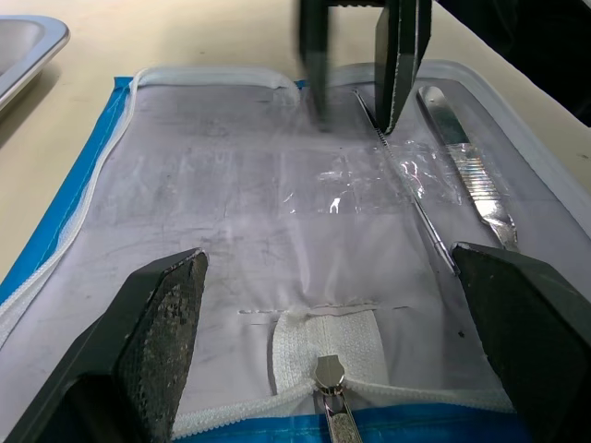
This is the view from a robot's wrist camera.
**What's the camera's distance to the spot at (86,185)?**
13.2 centimetres

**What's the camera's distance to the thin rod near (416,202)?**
12.2 centimetres

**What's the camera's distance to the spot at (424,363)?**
8.7 centimetres

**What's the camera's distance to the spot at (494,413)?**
7.8 centimetres

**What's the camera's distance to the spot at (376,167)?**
13.5 centimetres

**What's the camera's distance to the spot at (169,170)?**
13.7 centimetres

